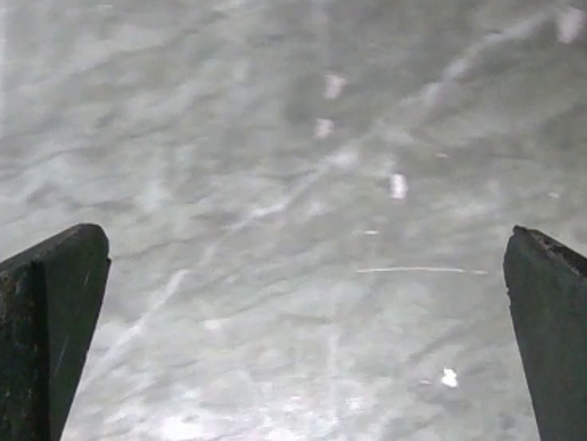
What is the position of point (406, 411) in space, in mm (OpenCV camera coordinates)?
(39, 65, 241)

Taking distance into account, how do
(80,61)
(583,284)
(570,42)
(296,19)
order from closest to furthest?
(583,284), (570,42), (296,19), (80,61)

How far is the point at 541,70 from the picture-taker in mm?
212

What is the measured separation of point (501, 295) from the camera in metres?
0.227

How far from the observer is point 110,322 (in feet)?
0.864

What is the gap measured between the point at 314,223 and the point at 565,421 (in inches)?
5.32

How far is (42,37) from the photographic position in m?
0.253

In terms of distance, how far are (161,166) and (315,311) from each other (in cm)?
7.5

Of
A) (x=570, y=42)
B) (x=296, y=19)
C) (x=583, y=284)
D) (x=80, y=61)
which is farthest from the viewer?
(x=80, y=61)

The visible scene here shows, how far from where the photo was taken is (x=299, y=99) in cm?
23.3

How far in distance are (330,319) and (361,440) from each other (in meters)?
0.044

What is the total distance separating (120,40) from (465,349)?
0.161 m

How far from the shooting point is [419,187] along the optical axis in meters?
0.228

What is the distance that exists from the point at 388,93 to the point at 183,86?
0.072m

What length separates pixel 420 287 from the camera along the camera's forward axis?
23.3cm

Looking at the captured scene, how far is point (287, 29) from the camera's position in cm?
23.0

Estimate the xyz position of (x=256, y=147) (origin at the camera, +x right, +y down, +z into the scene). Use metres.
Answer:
(-0.012, -0.026, 0.239)

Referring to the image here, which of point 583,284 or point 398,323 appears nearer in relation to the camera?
point 583,284

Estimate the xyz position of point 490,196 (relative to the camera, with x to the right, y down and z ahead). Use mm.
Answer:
(64, -8, 222)

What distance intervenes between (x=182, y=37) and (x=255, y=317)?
0.102 m

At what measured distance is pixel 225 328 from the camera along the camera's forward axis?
253 millimetres

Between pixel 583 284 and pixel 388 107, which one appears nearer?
pixel 583 284

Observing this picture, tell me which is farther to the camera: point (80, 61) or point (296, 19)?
point (80, 61)
